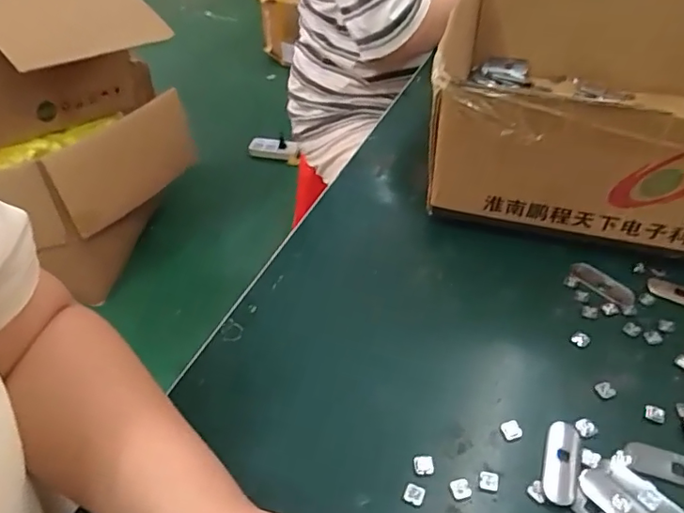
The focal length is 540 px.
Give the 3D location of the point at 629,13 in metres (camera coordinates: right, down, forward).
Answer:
(0.289, -0.243, 0.538)

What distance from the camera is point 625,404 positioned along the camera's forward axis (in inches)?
13.14

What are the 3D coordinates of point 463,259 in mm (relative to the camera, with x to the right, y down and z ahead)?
(97, 3, 426)

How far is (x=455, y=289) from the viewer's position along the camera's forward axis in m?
0.407

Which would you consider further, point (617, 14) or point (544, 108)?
point (617, 14)

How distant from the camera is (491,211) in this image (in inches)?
16.86

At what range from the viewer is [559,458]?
0.308 meters

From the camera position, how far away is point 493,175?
0.405 m

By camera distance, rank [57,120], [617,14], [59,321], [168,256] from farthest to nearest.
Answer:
[168,256] > [57,120] > [617,14] > [59,321]

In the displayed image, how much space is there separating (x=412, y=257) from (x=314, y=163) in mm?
540

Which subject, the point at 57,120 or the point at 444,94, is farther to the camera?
the point at 57,120

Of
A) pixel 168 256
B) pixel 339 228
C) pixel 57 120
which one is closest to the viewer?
pixel 339 228

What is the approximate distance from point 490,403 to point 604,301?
0.417 ft

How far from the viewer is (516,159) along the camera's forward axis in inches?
15.29

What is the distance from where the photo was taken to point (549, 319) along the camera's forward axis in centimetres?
38.1

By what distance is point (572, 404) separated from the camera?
1.096ft

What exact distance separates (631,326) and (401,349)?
0.161m

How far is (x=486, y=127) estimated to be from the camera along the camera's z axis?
1.239 feet

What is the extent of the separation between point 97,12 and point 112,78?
17.4 centimetres

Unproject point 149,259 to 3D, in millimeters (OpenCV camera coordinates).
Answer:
(-526, 9, 1469)

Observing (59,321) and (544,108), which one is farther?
(544,108)

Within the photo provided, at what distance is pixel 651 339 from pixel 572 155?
0.137 meters

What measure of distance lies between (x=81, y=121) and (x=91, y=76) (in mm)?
99
